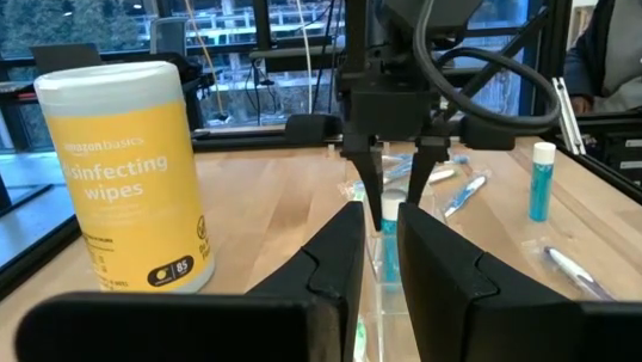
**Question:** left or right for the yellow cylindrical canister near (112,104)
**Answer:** Left.

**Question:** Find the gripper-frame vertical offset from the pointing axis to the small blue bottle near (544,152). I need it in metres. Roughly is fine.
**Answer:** Down by 0.10 m.

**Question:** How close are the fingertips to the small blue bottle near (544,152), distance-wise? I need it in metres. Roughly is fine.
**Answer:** 0.40 m.

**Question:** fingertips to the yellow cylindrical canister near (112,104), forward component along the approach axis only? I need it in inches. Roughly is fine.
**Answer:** 7 in.

